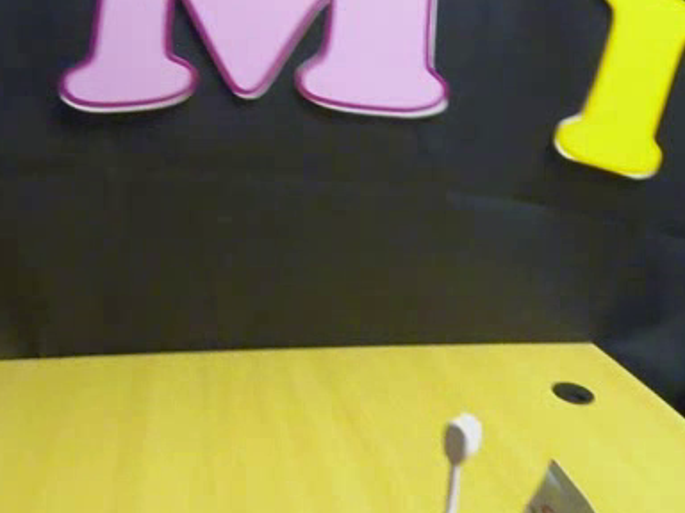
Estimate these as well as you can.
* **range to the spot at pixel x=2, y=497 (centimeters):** 35.6
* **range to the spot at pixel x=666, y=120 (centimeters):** 62.9
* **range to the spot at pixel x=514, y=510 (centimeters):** 40.7
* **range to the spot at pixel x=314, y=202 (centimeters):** 57.6
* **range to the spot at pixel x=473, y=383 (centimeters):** 61.8
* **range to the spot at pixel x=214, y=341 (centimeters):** 61.4
